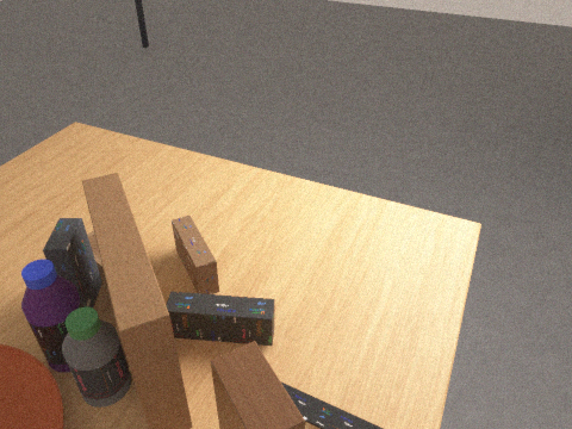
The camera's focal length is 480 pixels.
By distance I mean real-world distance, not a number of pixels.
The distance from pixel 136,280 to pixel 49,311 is 0.135 m.
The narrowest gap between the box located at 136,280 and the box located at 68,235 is 0.018 m.
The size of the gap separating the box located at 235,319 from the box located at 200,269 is 0.033 m.
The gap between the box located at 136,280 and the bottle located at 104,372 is 0.006 m.
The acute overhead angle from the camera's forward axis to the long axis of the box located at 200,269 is 28 deg.
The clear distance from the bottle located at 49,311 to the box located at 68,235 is 0.026 m.
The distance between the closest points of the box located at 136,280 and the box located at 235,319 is 0.007 m.
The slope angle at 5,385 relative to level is 0 deg.
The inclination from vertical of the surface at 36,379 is 68 deg.
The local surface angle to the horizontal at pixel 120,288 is 0 deg.
